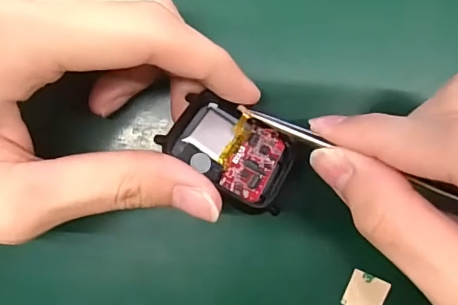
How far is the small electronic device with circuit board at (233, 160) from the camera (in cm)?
16.1
